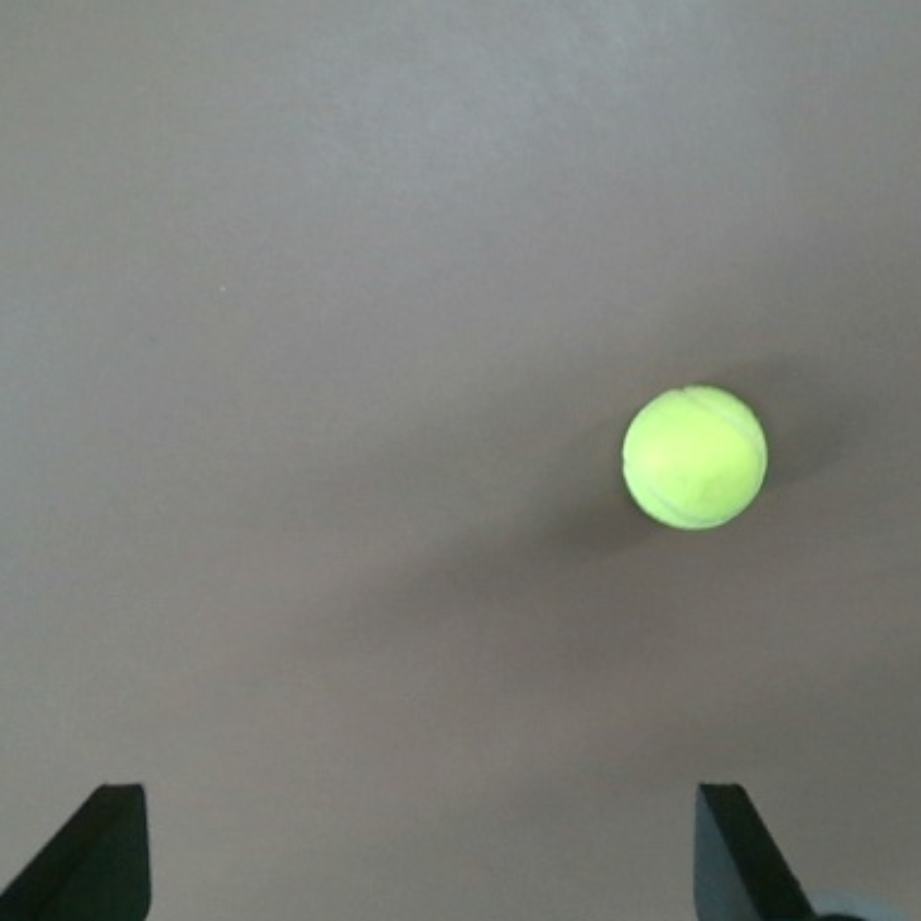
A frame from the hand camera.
**What's the actual width across the yellow-green tennis ball? Tell me briefly.**
Best guess: 2.5 inches.

